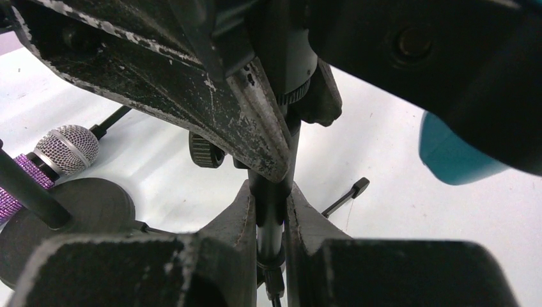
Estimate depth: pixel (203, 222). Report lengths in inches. 10
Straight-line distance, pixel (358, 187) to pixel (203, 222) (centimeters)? 16
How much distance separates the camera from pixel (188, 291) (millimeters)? 31
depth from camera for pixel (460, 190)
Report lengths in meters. 0.28
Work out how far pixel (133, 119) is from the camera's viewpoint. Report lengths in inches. 14
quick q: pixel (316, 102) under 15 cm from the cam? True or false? true
